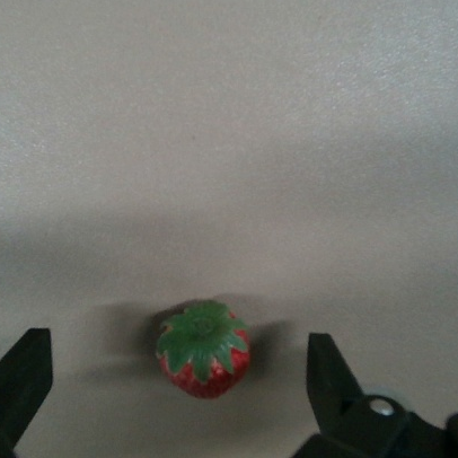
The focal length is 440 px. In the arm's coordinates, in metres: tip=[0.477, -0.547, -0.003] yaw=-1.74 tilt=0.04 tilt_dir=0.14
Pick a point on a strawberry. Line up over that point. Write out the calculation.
Strawberry: pixel (202, 345)
Where the gripper would land: (180, 357)
Gap right in the image ~ 0.009 m
Gap up in the image ~ 0.013 m
Image right, in the arm's axes = (cos(yaw), sin(yaw)) = (cos(-1.74), sin(-1.74)) = (-0.168, -0.986)
Image up, in the arm's axes = (-sin(yaw), cos(yaw)) = (0.986, -0.168)
Move = gap right * image right + gap up * image up = 0.009 * (-0.168, -0.986) + 0.013 * (0.986, -0.168) = (0.011, -0.011) m
Goal = tip + move = (0.477, -0.547) + (0.011, -0.011) = (0.488, -0.558) m
Length of the move = sqrt(0.011**2 + (-0.011)**2) = 0.016 m
Lined up already (within 0.02 m)? 0.016 < 0.02, so yes
